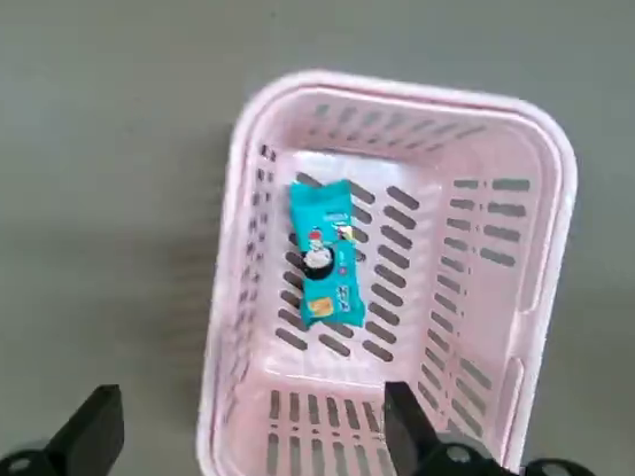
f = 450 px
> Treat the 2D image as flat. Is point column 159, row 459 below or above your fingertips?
Below.
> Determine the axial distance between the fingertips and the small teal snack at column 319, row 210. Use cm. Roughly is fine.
23 cm.
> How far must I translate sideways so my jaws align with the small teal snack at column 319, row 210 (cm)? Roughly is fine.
Right by 4 cm.
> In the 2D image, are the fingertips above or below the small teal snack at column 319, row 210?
Below.
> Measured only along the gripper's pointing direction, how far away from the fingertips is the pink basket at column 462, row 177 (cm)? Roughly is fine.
22 cm.
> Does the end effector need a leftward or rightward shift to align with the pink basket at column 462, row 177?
Right.
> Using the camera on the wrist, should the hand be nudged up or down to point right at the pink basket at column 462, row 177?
Up.
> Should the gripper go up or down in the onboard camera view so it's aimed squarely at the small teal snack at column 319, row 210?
Up.
